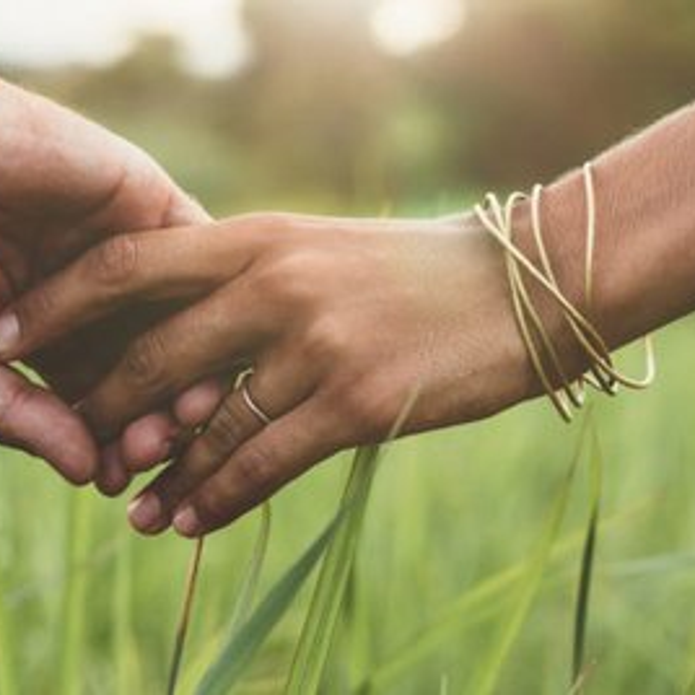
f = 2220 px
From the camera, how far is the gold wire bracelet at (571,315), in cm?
68.2
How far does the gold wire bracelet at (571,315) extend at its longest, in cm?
6.9
